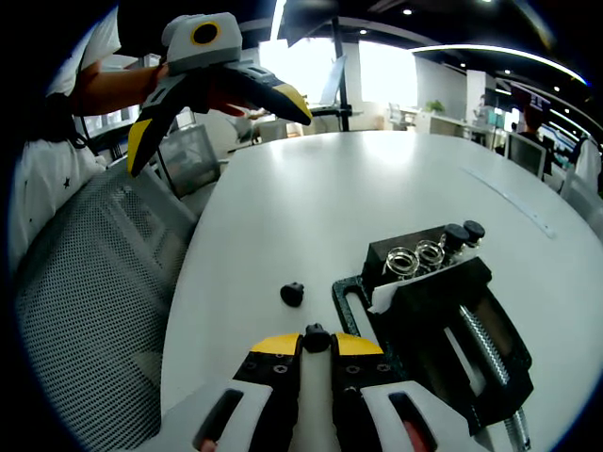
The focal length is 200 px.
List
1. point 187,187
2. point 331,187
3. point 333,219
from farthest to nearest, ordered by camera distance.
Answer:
point 187,187, point 331,187, point 333,219

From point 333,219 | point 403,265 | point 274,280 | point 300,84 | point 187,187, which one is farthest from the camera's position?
point 300,84

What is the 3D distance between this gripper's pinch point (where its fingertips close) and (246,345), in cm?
5.6

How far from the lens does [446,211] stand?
24.0cm

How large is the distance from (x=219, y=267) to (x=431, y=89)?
6008 mm

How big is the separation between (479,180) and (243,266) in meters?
0.50

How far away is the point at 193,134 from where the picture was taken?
45.52 inches

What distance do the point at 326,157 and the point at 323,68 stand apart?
170.79 inches

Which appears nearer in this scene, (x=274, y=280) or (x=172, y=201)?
(x=274, y=280)

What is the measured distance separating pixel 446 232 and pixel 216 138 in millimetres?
4530

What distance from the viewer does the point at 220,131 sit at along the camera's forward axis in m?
3.41

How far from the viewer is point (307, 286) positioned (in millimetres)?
169

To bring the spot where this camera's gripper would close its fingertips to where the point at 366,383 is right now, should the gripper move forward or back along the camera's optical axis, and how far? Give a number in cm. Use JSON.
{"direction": "back", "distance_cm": 6.6}

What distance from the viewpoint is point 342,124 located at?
84.7cm

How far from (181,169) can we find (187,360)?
4.943 feet

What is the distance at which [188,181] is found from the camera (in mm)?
1266

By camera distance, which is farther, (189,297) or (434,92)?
(434,92)

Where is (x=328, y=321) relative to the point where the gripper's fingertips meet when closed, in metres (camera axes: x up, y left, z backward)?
(0.001, -0.008, -0.016)

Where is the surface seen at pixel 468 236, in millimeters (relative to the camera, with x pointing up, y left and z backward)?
(2, -104, -103)

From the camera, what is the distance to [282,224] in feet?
0.80

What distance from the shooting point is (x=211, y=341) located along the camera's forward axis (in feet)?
0.43

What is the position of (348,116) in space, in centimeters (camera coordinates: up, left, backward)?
(59.1, -17.1, -80.9)

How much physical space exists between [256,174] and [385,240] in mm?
337

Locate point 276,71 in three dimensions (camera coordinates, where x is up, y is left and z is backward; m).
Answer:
(3.505, 0.734, -2.986)

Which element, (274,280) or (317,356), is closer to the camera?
(317,356)

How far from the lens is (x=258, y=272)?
0.19 metres

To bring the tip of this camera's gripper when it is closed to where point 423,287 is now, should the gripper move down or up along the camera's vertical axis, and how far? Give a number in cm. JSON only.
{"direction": "up", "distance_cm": 3.4}
